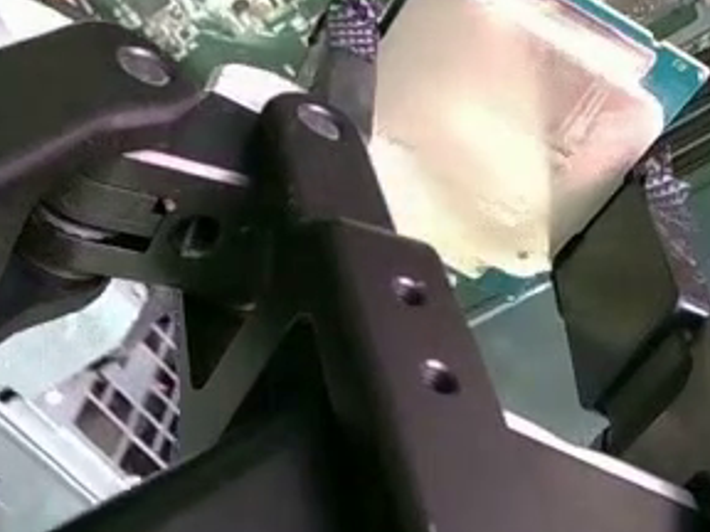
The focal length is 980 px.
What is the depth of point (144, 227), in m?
0.102
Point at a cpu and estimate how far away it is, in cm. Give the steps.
Position in the image: (521, 116)
Edge pixels: (380, 42), (612, 187)
Apparent size = sqrt((612 - 380)**2 + (187 - 42)**2) = 274 px
True size ~ 4.2 cm
Distance from the camera = focal length * true size / apparent size = 980 * 4.2 / 274 = 15.0 cm
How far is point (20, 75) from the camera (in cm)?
9.3
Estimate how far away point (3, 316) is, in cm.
9.5
